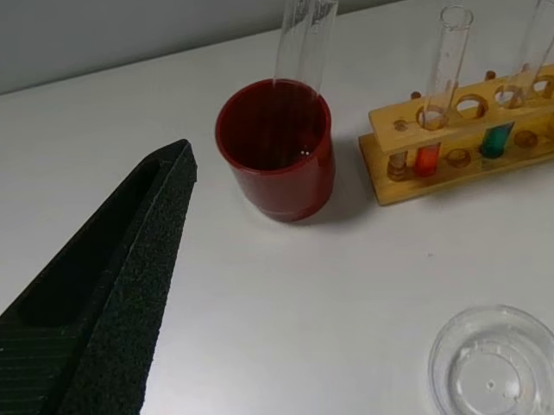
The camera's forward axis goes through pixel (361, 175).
so where's the dark red cup relative to the camera? x, y, z please, in inches, axes x right, y down, z forward. -> (-2.7, -1.3, 16.8)
